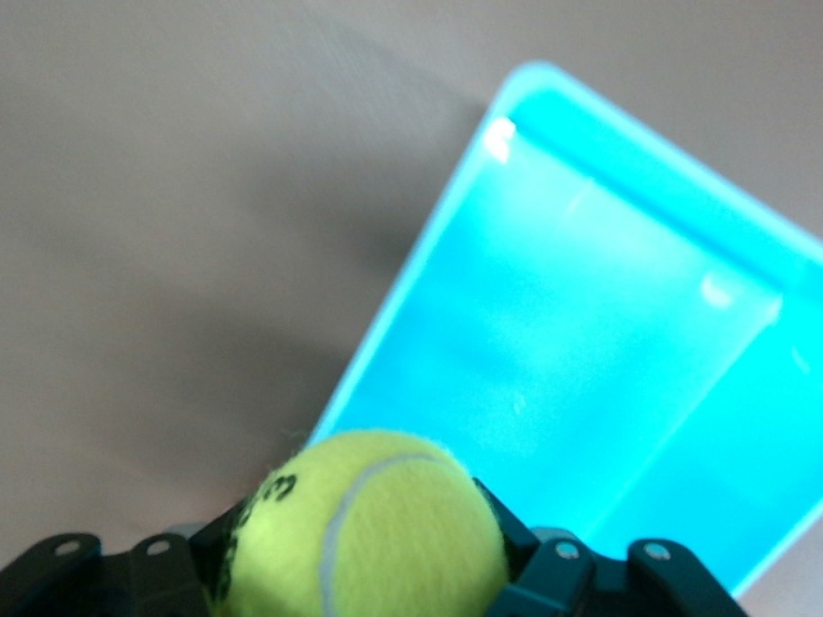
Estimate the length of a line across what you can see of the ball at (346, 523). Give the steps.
Physical span ≈ 6.0 cm
Edge pixels: (232, 523), (499, 523)
Span in the image = 499 − 232 = 267 px
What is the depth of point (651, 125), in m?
0.28
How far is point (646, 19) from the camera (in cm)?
26.5
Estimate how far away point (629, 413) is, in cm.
33.9
